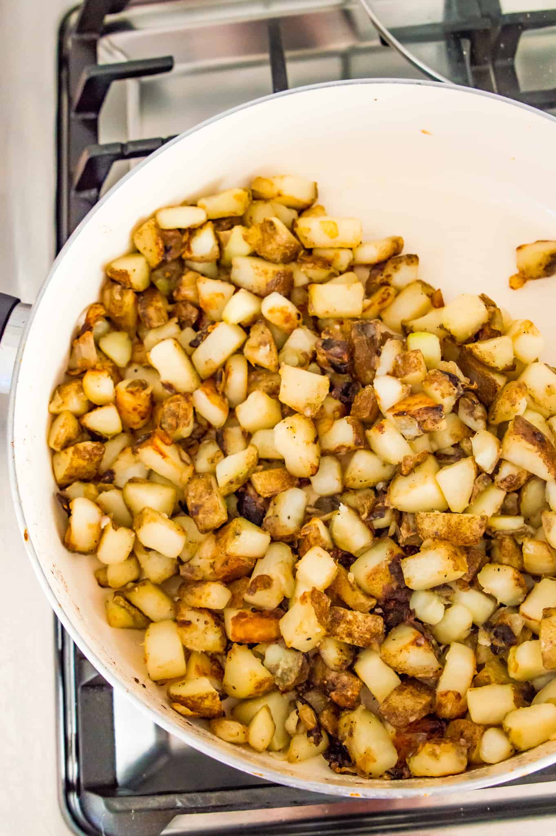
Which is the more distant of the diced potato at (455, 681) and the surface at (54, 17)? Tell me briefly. The surface at (54, 17) sits farther back.
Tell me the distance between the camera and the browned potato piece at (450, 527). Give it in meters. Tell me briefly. About 0.415 m.
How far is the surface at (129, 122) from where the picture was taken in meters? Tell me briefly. The depth is 0.501 m.
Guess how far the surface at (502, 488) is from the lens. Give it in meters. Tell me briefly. Depth: 0.429 m.
